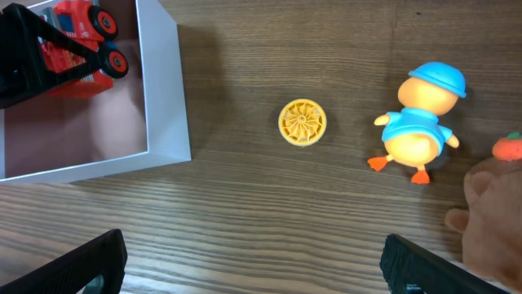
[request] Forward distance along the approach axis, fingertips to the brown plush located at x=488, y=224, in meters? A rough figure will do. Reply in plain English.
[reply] Only counting the approach direction, the brown plush located at x=488, y=224 is forward of the fingertip plane by 0.11 meters.
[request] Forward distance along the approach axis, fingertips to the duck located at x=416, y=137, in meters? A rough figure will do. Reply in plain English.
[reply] Only counting the approach direction, the duck located at x=416, y=137 is forward of the fingertip plane by 0.15 meters.
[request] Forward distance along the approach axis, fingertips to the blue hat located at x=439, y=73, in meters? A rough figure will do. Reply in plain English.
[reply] Only counting the approach direction, the blue hat located at x=439, y=73 is forward of the fingertip plane by 0.18 meters.
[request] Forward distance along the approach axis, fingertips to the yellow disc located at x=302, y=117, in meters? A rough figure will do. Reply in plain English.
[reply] Only counting the approach direction, the yellow disc located at x=302, y=117 is forward of the fingertip plane by 0.20 meters.
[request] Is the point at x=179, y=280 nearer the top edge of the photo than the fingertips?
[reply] No.
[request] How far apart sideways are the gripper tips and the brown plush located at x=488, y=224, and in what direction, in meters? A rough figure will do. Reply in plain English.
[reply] The horizontal offset in the image from the tool tip to the brown plush located at x=488, y=224 is 0.20 meters to the right.
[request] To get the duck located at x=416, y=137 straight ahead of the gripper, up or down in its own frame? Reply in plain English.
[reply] In the tool frame, the vertical direction toward the duck located at x=416, y=137 is down.
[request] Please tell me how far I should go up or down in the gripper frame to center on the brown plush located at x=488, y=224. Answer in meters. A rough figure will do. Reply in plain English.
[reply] The TCP, moving up or down in the gripper's own frame to center on the brown plush located at x=488, y=224, needs to go 0.08 meters down.
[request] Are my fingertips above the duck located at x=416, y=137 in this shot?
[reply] No.
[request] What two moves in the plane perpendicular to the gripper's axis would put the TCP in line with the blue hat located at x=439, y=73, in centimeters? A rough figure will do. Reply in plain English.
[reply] The in-plane displacement from the gripper axis to the blue hat located at x=439, y=73 amounts to 17 centimeters to the right and 3 centimeters up.
